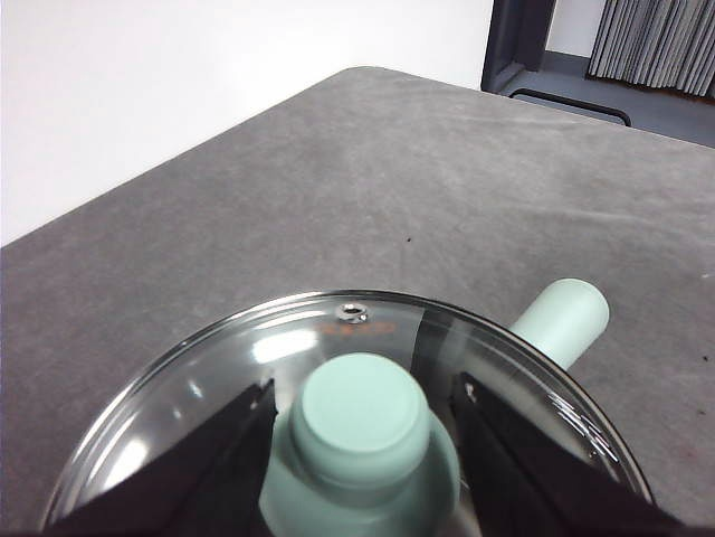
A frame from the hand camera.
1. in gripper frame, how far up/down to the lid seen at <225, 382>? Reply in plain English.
It's 2.8 cm down.
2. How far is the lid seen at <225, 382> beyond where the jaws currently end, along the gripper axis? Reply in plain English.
Estimated 4.7 cm.
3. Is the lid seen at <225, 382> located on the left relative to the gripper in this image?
yep
